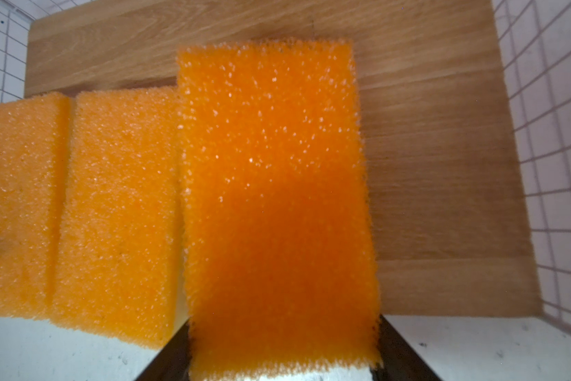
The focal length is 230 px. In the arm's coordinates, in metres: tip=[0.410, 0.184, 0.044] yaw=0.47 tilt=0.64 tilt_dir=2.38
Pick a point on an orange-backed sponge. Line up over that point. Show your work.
Orange-backed sponge: pixel (119, 246)
Going straight down, the gripper lands at: (287, 307)
Gap right in the image ~ -0.078 m
Gap up in the image ~ 0.027 m
Image right, in the arm's axes = (cos(yaw), sin(yaw)) = (cos(0.47), sin(0.47)) = (0.892, 0.453)
Image up, in the arm's axes = (-sin(yaw), cos(yaw)) = (-0.453, 0.892)
Move = gap right * image right + gap up * image up = -0.078 * (0.892, 0.453) + 0.027 * (-0.453, 0.892) = (-0.082, -0.011) m
New position = tip + move = (0.410, 0.184) + (-0.082, -0.011) = (0.328, 0.173) m
Distance to move = sqrt((-0.082)**2 + (-0.011)**2) = 0.083 m
Lined up before the move (within 0.02 m)? 0.083 >= 0.02, so no
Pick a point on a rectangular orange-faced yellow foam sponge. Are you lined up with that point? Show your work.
Rectangular orange-faced yellow foam sponge: pixel (279, 81)
Going straight down, the gripper lands at: (287, 307)
Gap right in the image ~ 0.008 m (as if seen from straight overhead; perspective puts the point's pixel left of the landing spot)
Gap up in the image ~ 0.081 m
Image right, in the arm's axes = (cos(yaw), sin(yaw)) = (cos(0.47), sin(0.47)) = (0.892, 0.453)
Image up, in the arm's axes = (-sin(yaw), cos(yaw)) = (-0.453, 0.892)
Move = gap right * image right + gap up * image up = 0.008 * (0.892, 0.453) + 0.081 * (-0.453, 0.892) = (-0.030, 0.076) m
New position = tip + move = (0.410, 0.184) + (-0.030, 0.076) = (0.380, 0.260) m
Distance to move = sqrt((-0.030)**2 + 0.076**2) = 0.082 m
Lined up (within 0.02 m)? 0.082 >= 0.02, so no
